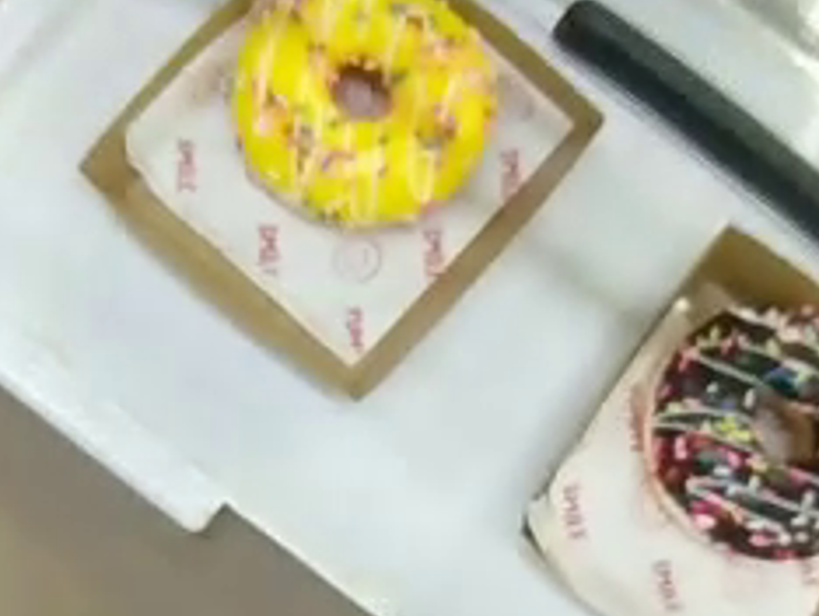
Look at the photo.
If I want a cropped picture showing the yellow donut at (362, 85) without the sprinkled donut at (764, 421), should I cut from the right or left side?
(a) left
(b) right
b

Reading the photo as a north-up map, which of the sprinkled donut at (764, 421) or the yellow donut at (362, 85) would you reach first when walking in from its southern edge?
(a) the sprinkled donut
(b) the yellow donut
a

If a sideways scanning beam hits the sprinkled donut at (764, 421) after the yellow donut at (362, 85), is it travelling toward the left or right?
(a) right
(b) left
a

